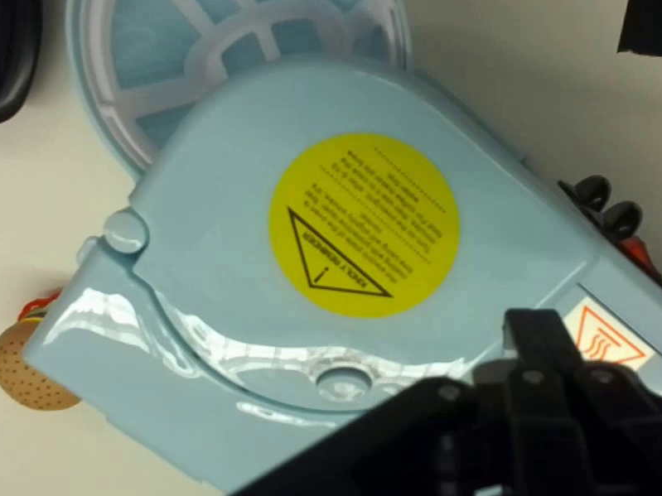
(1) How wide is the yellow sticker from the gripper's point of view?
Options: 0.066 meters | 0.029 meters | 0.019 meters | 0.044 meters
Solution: 0.066 meters
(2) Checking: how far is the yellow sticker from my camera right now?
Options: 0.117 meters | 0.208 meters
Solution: 0.208 meters
